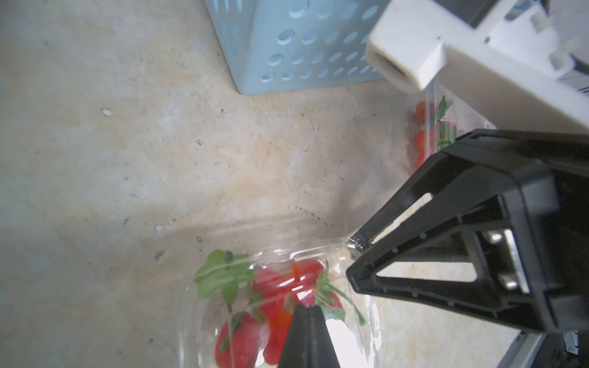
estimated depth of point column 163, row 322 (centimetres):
10
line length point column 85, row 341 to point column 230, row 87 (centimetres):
14
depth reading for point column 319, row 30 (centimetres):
10
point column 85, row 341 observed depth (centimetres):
9
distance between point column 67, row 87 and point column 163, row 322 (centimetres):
12
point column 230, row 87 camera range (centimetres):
14
